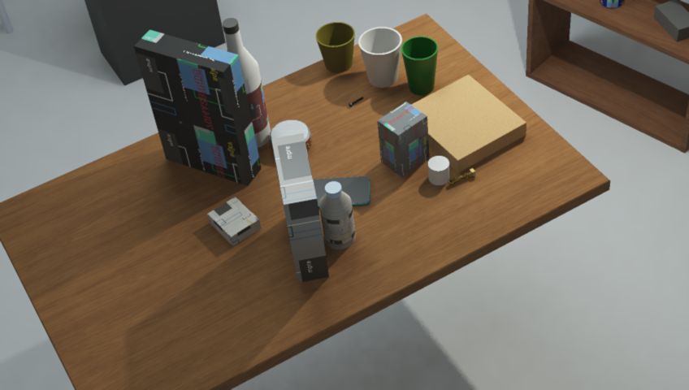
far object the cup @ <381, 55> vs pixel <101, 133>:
pixel <101, 133>
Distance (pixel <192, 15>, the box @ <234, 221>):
1.53 m
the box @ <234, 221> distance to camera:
2.18 m
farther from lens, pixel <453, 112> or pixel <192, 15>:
pixel <192, 15>
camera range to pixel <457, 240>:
2.14 m
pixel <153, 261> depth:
2.17 m
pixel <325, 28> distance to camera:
2.49 m
